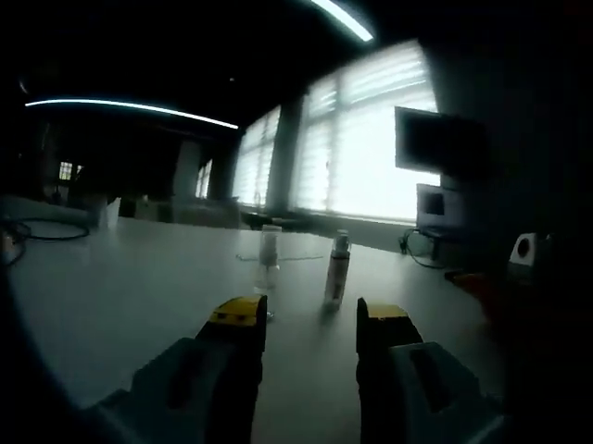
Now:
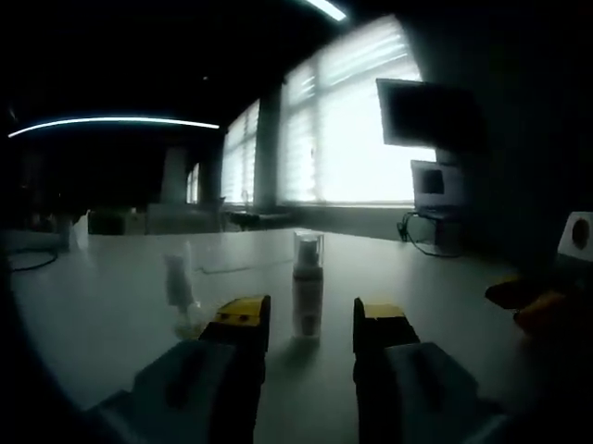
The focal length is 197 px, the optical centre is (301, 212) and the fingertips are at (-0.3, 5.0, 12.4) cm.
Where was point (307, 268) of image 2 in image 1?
[342, 252]
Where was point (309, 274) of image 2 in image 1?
[344, 255]
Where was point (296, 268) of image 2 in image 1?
[334, 251]
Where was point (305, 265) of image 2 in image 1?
[340, 250]
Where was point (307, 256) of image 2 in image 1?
[342, 245]
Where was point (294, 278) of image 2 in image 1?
[331, 258]
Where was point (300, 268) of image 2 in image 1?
[337, 251]
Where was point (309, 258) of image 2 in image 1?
[342, 245]
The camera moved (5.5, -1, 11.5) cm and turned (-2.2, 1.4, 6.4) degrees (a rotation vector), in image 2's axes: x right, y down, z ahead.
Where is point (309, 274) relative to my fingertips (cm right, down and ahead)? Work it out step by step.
Match in image 1: (344, 255)
Lens distortion: small
Without the rotation = (344, 255) rotated by (2.2, -1.4, -6.4) degrees = (343, 242)
Shift in x = 343 - 309 = 34 px
Pixels from centre = 343 - 301 = 42 px
Depth = (focal length · move right - pixels from centre · move ahead) / shift = (197 · 5.5 - 42 · 11.5) / 34 = (1083.5 - 483) / 34 = 600.5 / 34 = 17.7 cm
Right of the camera ≈ 0.7 cm
Down from the camera ≈ 5.7 cm
From the fingertips = (right, down, depth) - fingertips = (0.7, 5.7, 17.7) - (-0.3, 5.0, 12.4) = (1.0, 0.7, 5.3) cm
Between the fingers? no
